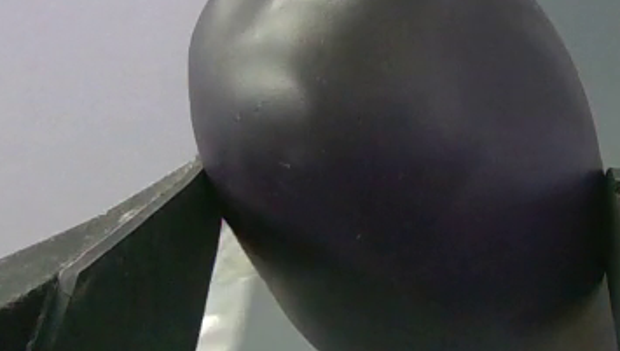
1. In this image, is the dark purple eggplant @ (411, 194) over 10 inches away from the camera? Answer yes or no.
no
2. Estimate how far from the lens the point at (210, 140) is. In inches, please. Just the number.
5.0
3. In terms of depth, which comes first from the camera: the point at (533, 184) or the point at (149, 89)?
point at (533, 184)
4. Which has the lower depth value, the point at (13, 344) or the point at (510, 0)?
point at (13, 344)
5. the depth at the point at (524, 261), in inches? Just the number.
4.7
6. Find the depth of the point at (467, 329). In inches, please. Just the number.
4.8
